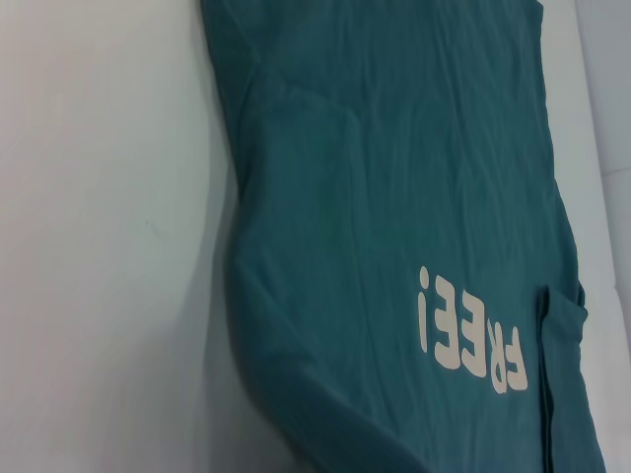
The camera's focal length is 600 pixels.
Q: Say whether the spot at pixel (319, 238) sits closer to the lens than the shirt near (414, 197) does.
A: Yes.
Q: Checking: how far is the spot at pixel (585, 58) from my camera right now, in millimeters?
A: 1022 millimeters.
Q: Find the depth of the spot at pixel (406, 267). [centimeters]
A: 33 centimeters.
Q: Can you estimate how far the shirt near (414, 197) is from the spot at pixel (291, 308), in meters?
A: 0.15 meters.
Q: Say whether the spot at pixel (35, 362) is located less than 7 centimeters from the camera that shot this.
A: No.
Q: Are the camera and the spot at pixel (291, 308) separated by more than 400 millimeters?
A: No.
